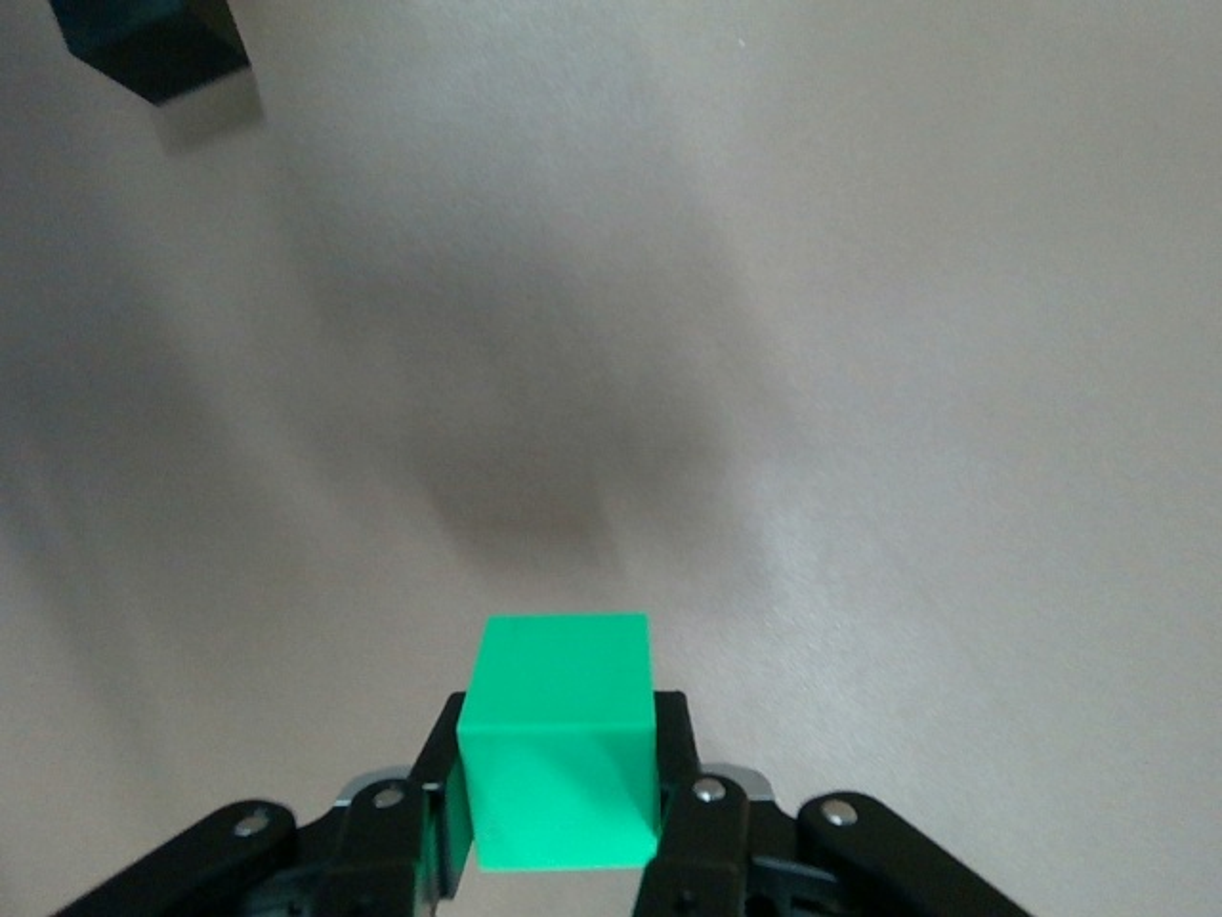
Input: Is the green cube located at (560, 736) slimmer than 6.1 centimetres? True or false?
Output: True
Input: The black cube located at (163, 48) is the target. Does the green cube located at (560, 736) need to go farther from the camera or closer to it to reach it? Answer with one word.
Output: Farther
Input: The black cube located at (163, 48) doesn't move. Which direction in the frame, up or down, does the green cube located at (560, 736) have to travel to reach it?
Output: Up
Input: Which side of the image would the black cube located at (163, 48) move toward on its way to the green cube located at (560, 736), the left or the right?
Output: Right
